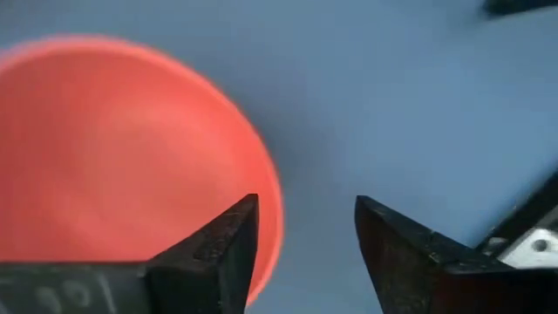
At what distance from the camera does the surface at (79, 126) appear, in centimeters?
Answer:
17.3 cm.
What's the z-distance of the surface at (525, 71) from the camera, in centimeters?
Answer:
19.1 cm.
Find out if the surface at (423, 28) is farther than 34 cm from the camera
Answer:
No.
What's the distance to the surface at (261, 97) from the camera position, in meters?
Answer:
0.189 m.
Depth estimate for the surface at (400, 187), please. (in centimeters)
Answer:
20.6 cm.
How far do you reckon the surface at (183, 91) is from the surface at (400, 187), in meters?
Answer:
0.163 m.
